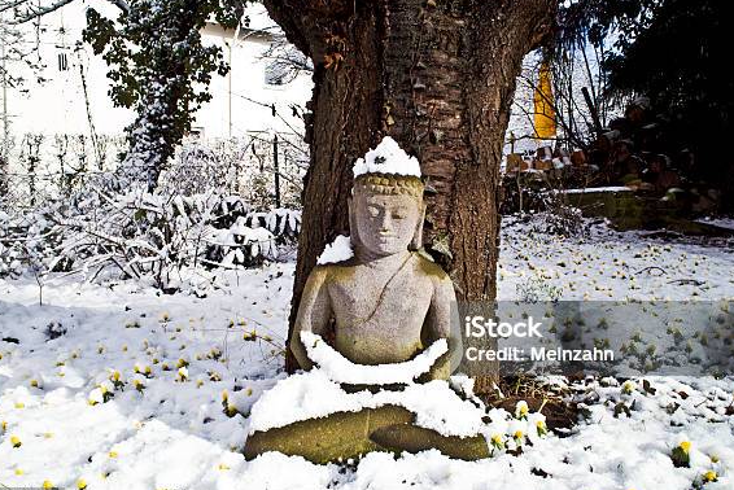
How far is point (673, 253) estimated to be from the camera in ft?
22.7

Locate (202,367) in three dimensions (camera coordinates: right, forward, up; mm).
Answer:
(-1052, 3534, -787)

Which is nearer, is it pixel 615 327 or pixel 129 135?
pixel 615 327

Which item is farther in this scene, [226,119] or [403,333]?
[226,119]

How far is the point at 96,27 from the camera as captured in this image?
7.52 meters

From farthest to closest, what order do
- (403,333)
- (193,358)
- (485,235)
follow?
(193,358)
(485,235)
(403,333)

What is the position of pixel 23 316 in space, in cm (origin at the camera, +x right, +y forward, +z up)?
(-278, 451, -59)

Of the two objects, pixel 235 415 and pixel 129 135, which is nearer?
pixel 235 415

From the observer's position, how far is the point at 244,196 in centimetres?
1071

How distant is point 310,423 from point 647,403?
1.82m

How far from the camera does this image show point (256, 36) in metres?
20.0

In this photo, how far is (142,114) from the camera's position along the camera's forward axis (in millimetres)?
8162

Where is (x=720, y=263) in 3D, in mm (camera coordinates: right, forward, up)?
(4077, 6236, -217)

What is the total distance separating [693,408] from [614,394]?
39cm

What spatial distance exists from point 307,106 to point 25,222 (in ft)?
16.8

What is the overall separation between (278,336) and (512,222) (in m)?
6.83

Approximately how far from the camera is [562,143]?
13.5 m

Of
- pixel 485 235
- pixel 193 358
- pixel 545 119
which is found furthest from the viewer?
pixel 545 119

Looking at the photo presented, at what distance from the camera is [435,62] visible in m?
2.73

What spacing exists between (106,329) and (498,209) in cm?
314

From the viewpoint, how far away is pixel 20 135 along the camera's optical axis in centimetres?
1711

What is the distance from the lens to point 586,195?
374 inches

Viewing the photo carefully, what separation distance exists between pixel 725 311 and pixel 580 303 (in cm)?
103
